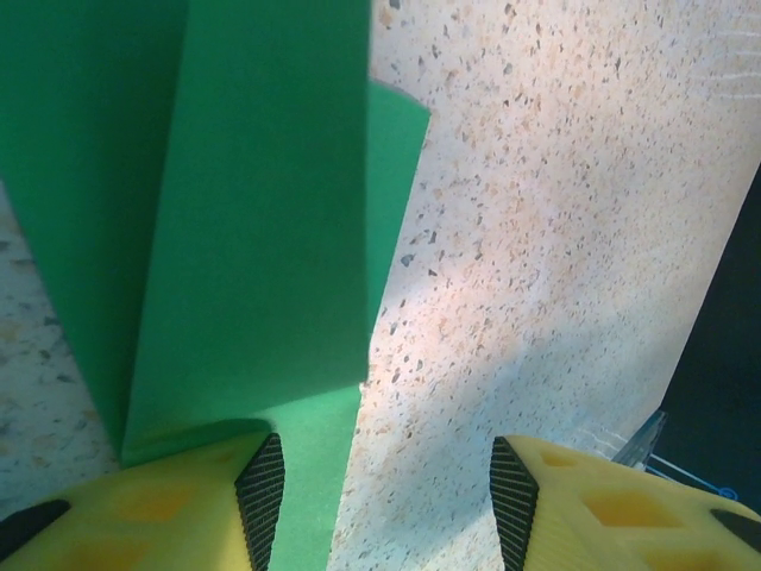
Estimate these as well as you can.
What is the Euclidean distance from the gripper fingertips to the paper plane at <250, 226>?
5.2 cm.
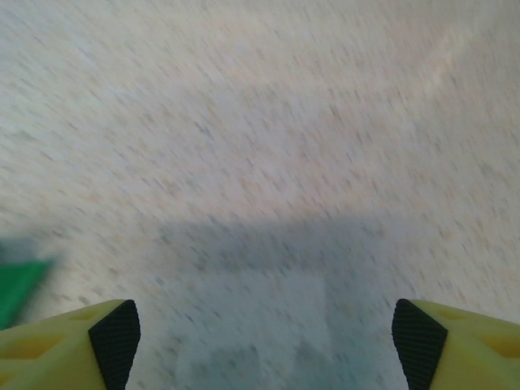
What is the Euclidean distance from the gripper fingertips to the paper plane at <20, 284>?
11.8 cm.
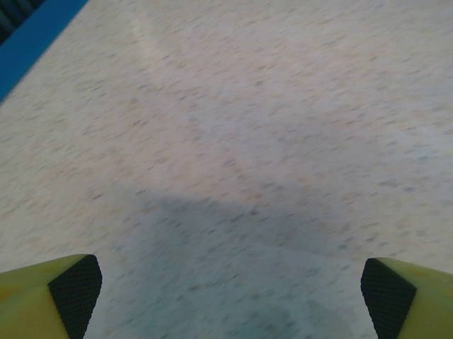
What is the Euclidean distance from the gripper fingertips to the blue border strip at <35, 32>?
36.2 cm.
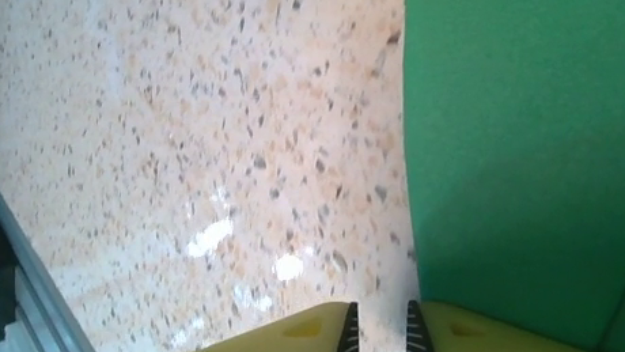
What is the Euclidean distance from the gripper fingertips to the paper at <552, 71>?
5.3 cm.
